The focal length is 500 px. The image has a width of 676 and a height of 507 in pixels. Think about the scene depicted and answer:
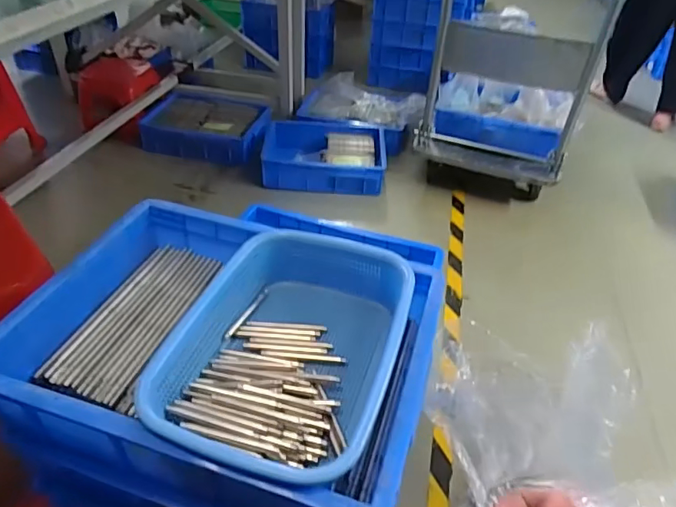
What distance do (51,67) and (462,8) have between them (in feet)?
5.84

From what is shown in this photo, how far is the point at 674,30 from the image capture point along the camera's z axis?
1.94 metres

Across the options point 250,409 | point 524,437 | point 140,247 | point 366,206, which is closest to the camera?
point 250,409

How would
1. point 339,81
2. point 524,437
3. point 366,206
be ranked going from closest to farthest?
point 524,437
point 366,206
point 339,81

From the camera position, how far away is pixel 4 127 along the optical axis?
5.250 ft

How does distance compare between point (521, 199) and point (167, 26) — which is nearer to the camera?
point (521, 199)

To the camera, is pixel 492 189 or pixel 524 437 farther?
pixel 492 189

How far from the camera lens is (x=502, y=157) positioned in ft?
5.11

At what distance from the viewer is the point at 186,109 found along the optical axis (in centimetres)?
183.6

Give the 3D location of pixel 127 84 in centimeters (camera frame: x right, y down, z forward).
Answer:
(-74.0, -59.6, 176.4)

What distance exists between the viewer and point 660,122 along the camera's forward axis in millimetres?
2052

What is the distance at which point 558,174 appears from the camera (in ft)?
4.83

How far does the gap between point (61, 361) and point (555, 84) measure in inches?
55.19

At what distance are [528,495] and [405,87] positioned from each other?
184.2 cm

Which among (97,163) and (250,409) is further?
(97,163)

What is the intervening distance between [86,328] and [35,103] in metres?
2.10

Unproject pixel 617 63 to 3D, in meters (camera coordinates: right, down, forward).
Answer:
(1.195, -0.814, 2.143)

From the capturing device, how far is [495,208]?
160.1 cm

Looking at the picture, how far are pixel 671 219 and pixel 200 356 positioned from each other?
1607 millimetres

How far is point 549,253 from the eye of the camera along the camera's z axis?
4.900ft

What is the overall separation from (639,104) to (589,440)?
1.72 meters

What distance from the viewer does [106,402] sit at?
20.02 inches

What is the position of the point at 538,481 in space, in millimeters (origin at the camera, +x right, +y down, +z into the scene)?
(373, 424, 933)
